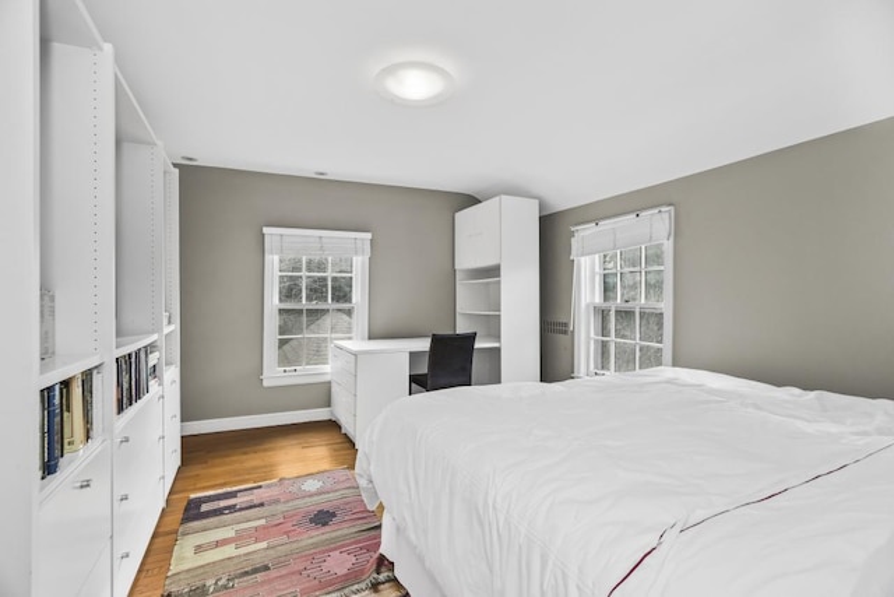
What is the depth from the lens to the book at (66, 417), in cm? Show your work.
Edges: (65, 380), (67, 453)
Physical span across the view ≈ 20.7 cm
Span in the image = sqrt((67 - 65)^2 + (453 - 380)^2) = 73 px
Focal length ≈ 440 px
Distance from the camera = focal length * physical span / span in the image = 440 * 20.7 / 73 = 124.8 cm
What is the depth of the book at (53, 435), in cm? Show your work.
Edges: (53, 385), (53, 474)
Physical span across the view ≈ 22.7 cm
Span in the image = 474 - 385 = 89 px
Distance from the camera = focal length * physical span / span in the image = 440 * 22.7 / 89 = 112.2 cm
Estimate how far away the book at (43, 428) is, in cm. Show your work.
Edges: (43, 388), (42, 479)
Physical span across the view ≈ 22.7 cm
Span in the image = sqrt((43 - 42)^2 + (479 - 388)^2) = 91 px
Distance from the camera = focal length * physical span / span in the image = 440 * 22.7 / 91 = 109.8 cm
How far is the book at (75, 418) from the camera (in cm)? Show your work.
Edges: (78, 374), (74, 452)
Physical span across the view ≈ 22.7 cm
Span in the image = sqrt((78 - 74)^2 + (452 - 374)^2) = 78 px
Distance from the camera = focal length * physical span / span in the image = 440 * 22.7 / 78 = 128.1 cm
